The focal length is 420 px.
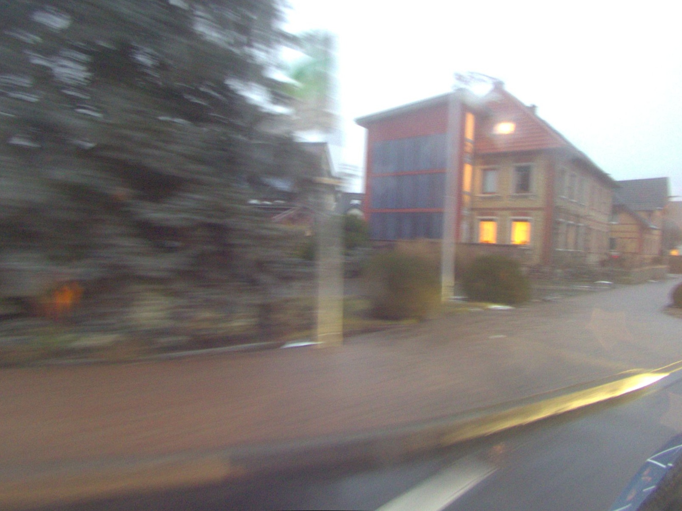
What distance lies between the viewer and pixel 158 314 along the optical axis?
6338 millimetres

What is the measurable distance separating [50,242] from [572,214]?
88.6 ft

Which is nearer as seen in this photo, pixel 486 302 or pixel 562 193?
pixel 486 302

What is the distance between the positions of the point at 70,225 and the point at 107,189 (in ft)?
2.87

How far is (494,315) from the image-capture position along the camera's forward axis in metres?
8.83

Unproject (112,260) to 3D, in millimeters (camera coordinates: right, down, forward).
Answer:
(-3515, 79, 6352)

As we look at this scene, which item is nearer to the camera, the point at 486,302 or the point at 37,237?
the point at 37,237

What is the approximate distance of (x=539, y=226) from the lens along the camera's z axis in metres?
24.3

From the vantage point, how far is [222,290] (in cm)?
742

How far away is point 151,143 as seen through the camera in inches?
238

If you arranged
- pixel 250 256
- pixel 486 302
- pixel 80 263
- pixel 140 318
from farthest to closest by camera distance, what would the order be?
pixel 486 302 > pixel 250 256 > pixel 140 318 > pixel 80 263

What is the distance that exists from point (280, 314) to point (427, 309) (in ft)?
9.26

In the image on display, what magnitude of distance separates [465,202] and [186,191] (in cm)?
2153

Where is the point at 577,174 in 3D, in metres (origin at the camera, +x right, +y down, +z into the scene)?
(14.81, -4.88, 27.26)

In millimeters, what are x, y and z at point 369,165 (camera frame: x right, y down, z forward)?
(1855, -5668, 27674)

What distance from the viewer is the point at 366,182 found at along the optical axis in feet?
91.1

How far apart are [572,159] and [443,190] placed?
27.1ft

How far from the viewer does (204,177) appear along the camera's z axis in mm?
7059

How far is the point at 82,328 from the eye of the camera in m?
5.94

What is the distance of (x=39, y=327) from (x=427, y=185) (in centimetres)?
2242

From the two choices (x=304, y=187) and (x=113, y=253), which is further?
(x=304, y=187)

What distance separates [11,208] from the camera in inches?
199

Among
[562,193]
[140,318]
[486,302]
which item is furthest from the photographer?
[562,193]
